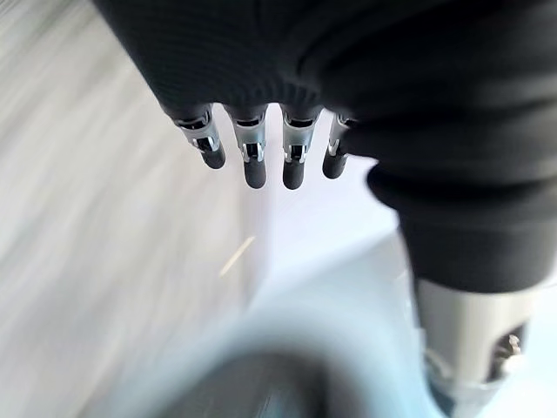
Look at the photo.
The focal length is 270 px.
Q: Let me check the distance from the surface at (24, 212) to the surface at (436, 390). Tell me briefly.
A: About 764 mm.
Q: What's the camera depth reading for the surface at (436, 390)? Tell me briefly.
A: The camera is 119 mm from the surface at (436, 390).
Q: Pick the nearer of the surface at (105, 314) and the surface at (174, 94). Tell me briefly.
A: The surface at (174, 94) is nearer.
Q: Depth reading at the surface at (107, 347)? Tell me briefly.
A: Approximately 614 mm.
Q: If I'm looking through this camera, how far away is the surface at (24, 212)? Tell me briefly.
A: Approximately 568 mm.
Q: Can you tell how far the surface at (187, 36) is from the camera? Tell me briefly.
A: Roughly 57 mm.
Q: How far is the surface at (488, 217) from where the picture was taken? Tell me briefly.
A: About 57 mm.
